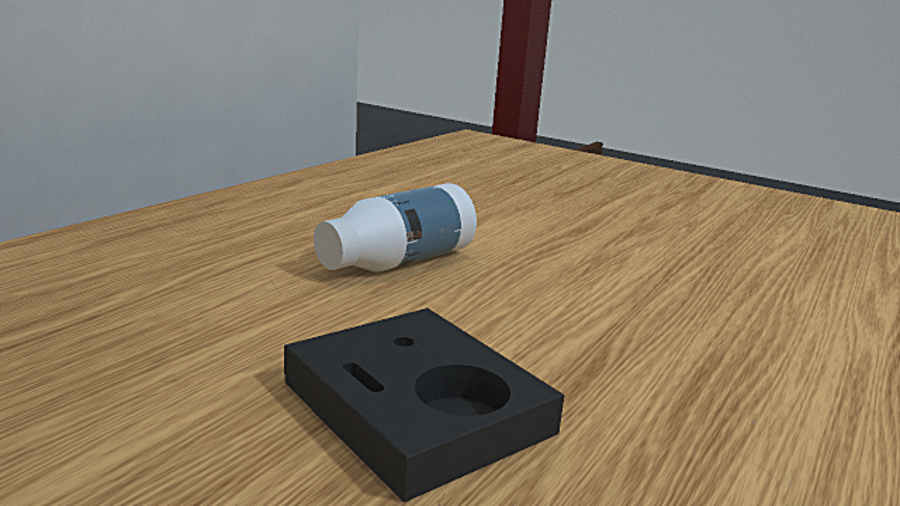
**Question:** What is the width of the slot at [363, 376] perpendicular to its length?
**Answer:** 0.7 cm.

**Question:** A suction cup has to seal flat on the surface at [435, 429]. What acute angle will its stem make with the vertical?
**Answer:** 0 degrees.

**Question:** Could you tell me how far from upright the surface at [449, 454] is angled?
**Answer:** 0 degrees.

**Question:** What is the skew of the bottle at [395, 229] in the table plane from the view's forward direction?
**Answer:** 44 degrees.

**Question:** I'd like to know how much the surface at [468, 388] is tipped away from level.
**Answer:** 90 degrees.

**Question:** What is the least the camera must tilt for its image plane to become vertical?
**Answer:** 21 degrees.

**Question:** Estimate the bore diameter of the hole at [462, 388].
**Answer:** 4.0 cm.

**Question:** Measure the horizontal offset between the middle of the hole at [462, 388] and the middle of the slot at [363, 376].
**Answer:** 4.2 cm.

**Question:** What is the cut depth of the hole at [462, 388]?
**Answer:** 1.7 cm.

